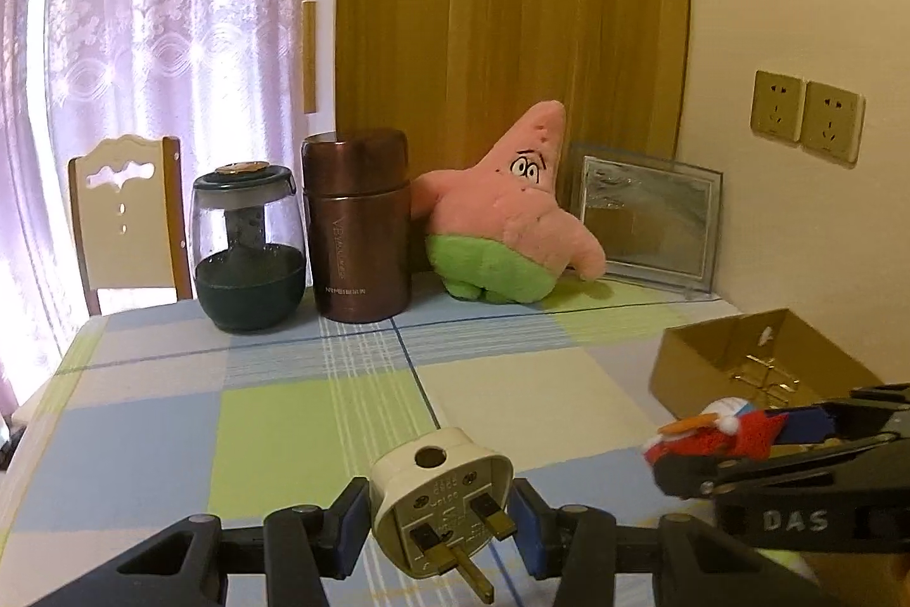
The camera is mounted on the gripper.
the brown canister aperture needed - 104 millimeters
the toy @ (x=502, y=240) distance from viewpoint - 468 millimeters
the brown canister depth - 417 millimeters
